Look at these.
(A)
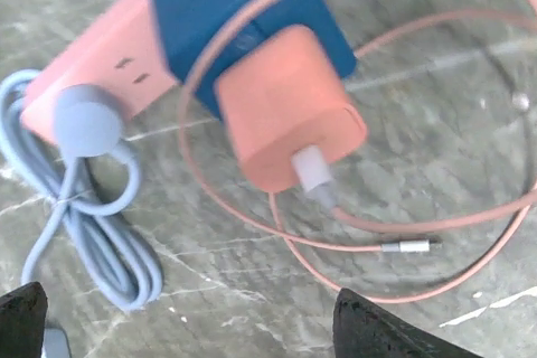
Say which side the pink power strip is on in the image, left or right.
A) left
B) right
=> A)
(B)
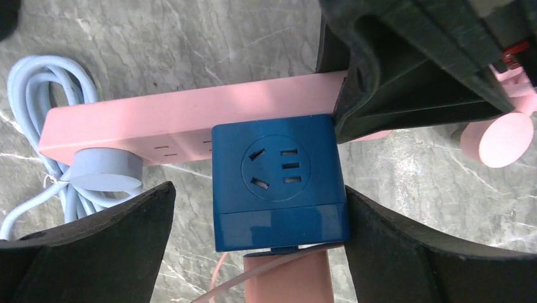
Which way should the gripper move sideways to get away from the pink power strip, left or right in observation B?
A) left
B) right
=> B)
